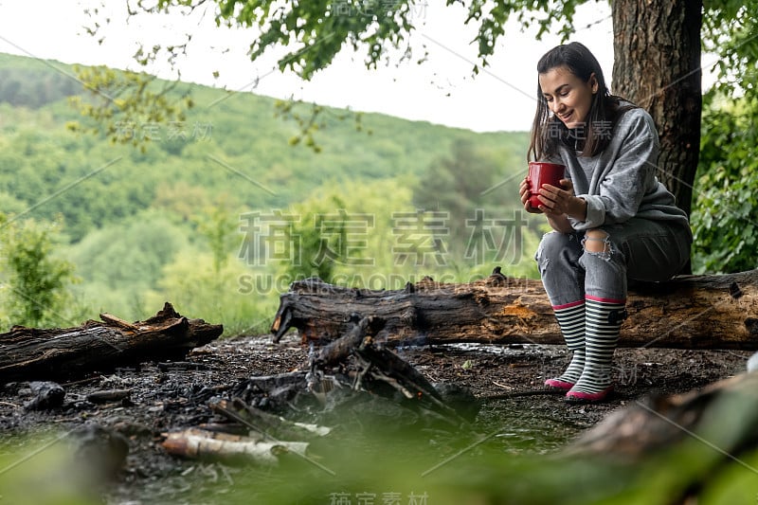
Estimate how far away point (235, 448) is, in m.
1.70
